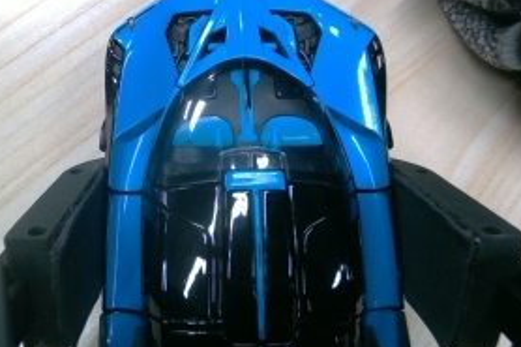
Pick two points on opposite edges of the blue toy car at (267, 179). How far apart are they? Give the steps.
Real size ≈ 5.6 cm
Endpoints: (107, 179), (388, 179)
Apparent size = 388 − 107 = 281 px
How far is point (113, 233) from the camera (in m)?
0.079
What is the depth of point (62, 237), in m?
0.065
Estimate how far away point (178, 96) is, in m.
0.083
